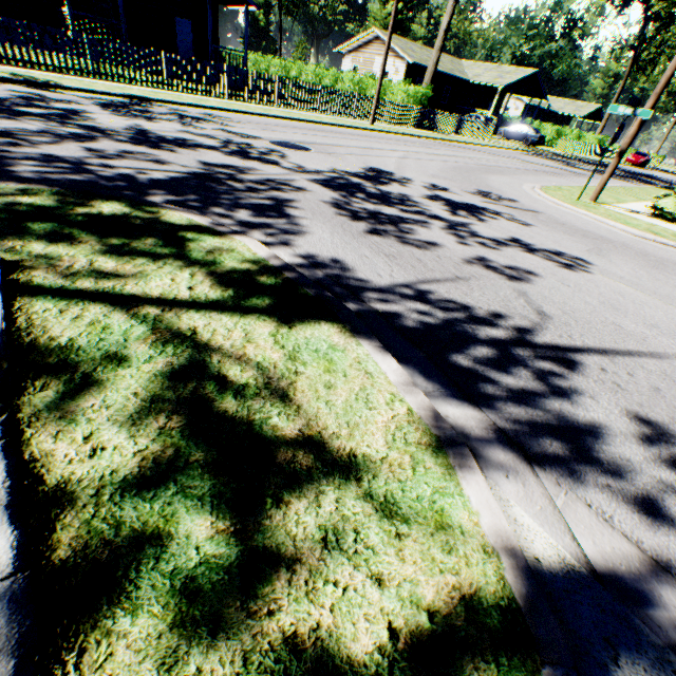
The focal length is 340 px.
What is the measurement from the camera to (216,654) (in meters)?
1.03

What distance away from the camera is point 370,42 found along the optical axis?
119ft

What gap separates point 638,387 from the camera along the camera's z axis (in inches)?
109

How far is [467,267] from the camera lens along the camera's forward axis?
4.28 metres

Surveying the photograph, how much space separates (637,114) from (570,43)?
293 feet

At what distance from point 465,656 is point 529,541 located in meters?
0.65

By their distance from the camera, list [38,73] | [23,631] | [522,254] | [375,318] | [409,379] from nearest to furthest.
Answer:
[23,631]
[409,379]
[375,318]
[522,254]
[38,73]

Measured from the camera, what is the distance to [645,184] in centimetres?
2202

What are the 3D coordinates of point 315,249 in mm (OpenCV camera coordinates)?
(-257, -997, 3822)

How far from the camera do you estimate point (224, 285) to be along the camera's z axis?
2703mm

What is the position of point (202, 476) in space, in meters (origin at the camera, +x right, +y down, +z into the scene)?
(-0.58, 0.60, 1.45)

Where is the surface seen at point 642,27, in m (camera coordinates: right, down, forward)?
(33.89, -34.48, 37.59)

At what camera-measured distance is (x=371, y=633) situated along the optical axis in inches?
44.8

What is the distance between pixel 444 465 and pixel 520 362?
146cm

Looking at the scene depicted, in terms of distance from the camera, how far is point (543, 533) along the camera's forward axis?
161 centimetres

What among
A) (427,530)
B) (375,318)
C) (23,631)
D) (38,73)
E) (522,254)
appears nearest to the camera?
(23,631)

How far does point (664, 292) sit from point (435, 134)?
20.6 metres

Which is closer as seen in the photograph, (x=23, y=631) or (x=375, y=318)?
(x=23, y=631)

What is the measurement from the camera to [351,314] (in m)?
2.71

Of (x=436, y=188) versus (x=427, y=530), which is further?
(x=436, y=188)

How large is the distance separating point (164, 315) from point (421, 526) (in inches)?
78.1

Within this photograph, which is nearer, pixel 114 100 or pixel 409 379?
pixel 409 379

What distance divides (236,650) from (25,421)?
1.31 m
